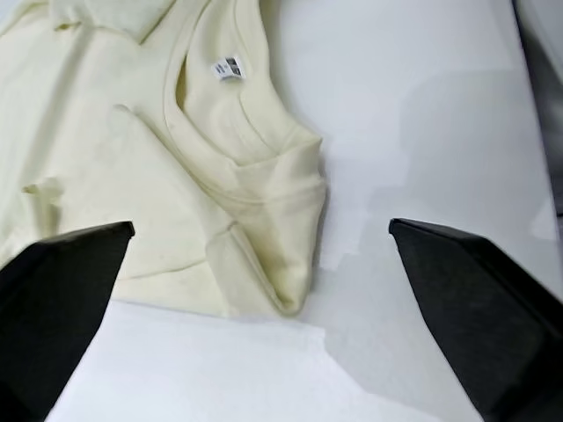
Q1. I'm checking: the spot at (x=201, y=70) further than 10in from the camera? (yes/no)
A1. No.

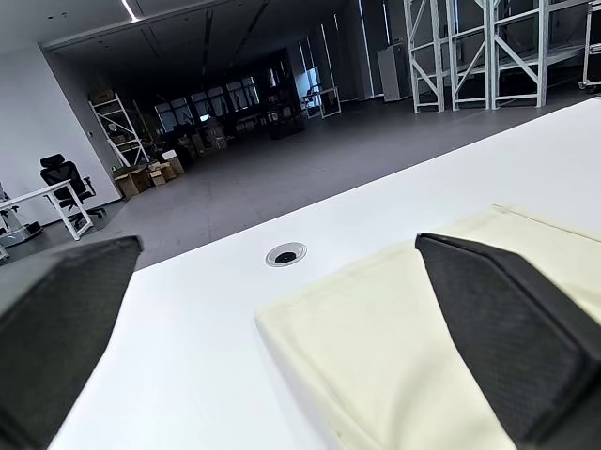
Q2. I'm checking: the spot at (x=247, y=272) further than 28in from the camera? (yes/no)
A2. No.

